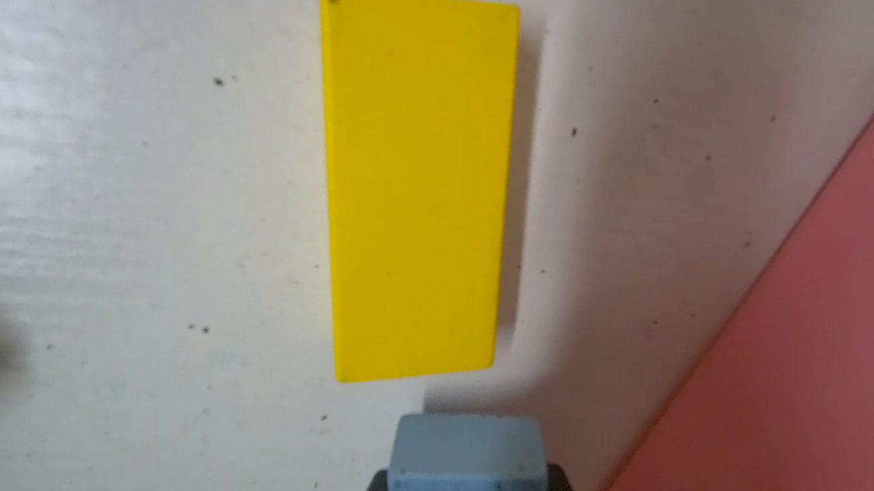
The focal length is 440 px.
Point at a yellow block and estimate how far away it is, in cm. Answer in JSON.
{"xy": [419, 55], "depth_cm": 6.9}
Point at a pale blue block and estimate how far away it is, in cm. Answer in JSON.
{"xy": [467, 474], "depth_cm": 8.0}
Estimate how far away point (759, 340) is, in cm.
10.6
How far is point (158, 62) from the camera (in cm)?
7.2
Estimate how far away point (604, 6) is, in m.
0.087
